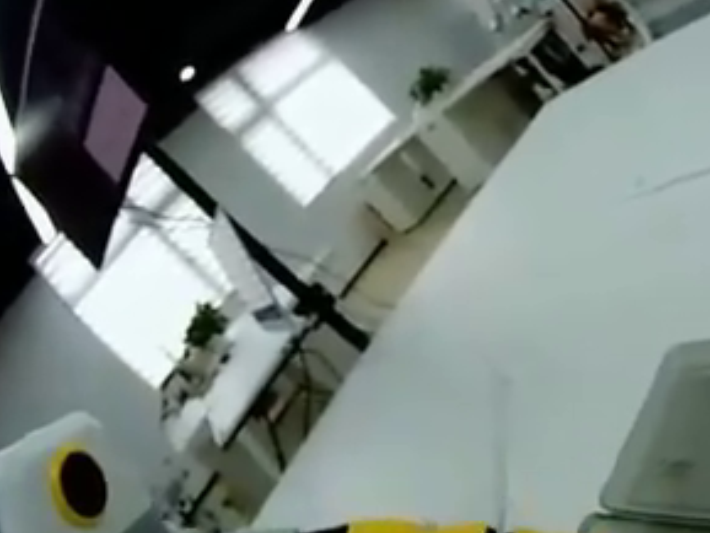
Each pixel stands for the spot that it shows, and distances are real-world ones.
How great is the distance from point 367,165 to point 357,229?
674mm

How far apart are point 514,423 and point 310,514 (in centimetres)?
32.5

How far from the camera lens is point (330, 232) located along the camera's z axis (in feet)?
17.044

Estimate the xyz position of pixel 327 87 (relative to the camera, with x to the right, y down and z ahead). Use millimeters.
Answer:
(-367, -1927, 5440)

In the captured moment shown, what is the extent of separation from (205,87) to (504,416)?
5.367 m

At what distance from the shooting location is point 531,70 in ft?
12.404

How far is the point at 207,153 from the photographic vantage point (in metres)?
5.005

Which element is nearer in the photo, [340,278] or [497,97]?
[497,97]

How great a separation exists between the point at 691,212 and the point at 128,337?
15.852ft

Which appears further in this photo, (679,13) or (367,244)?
(367,244)

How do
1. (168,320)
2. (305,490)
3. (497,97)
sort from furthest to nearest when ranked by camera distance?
(168,320)
(497,97)
(305,490)

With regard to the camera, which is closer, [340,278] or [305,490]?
[305,490]

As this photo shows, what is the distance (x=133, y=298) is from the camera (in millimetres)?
4590

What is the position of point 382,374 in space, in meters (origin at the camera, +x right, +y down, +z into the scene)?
(0.036, 0.155, 0.742)

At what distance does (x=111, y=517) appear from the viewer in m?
0.156

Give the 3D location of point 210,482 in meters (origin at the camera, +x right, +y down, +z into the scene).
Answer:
(-1.288, 1.718, 3.946)

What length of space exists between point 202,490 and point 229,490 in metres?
0.243

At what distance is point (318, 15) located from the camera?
5.522 meters

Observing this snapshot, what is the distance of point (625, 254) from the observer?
0.449m

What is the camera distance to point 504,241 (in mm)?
730

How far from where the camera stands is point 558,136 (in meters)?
0.913

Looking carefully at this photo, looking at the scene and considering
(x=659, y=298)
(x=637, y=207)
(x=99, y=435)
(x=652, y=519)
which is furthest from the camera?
(x=637, y=207)

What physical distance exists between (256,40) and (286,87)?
680mm
